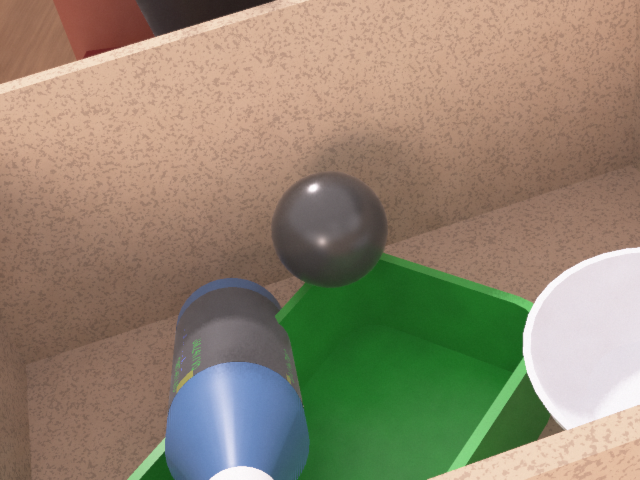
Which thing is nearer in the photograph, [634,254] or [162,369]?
[634,254]

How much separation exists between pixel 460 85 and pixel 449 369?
6.01 inches

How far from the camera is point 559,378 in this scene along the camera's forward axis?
16.24 inches

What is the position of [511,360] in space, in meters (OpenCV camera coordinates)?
(0.095, 0.060, 0.482)

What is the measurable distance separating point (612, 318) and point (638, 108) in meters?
0.178

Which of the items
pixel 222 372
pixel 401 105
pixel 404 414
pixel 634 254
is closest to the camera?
pixel 222 372

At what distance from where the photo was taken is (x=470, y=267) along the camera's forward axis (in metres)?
0.554

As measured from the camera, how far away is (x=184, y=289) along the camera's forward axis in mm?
560

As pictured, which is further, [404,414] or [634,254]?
[404,414]

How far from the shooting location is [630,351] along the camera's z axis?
0.430 m

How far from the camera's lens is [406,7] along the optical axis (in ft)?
1.606

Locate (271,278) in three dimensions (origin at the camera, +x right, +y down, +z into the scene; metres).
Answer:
(-0.028, 0.023, 0.573)

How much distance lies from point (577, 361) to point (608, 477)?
0.168 m

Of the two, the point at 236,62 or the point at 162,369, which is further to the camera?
the point at 162,369

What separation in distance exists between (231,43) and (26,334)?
206 millimetres

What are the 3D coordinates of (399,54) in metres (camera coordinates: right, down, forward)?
(0.041, -0.096, 0.505)

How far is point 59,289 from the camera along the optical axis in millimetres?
536

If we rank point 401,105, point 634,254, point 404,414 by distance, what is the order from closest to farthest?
point 634,254 < point 404,414 < point 401,105

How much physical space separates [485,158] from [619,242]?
0.290 feet

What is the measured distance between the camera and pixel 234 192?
0.529 meters

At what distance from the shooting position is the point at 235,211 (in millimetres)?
537

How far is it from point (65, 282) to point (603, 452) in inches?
13.97

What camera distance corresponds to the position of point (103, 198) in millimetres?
509
